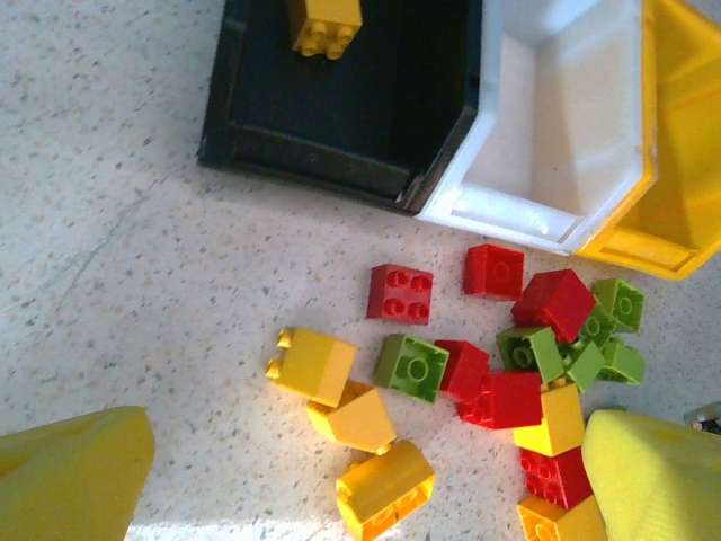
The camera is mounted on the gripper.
Q: How far does the camera sit from the black bin located at (337, 124)? (in millimeters) No need to be exact. Reply in plain English.
A: The distance between the lens and the black bin located at (337, 124) is 262 millimeters.
Q: Which object lies further away from the lens, the surface at (601, 362) or the surface at (63, 525)? Reply in plain English.
A: From the camera's viewpoint, the farther of the surface at (601, 362) and the surface at (63, 525) is the surface at (601, 362).
Q: I'd like the distance from the camera to the surface at (355, 230). (in millimeters) No need to be exact. Reply in plain English.
A: Along the camera's viewing axis, the surface at (355, 230) is 264 millimeters out.
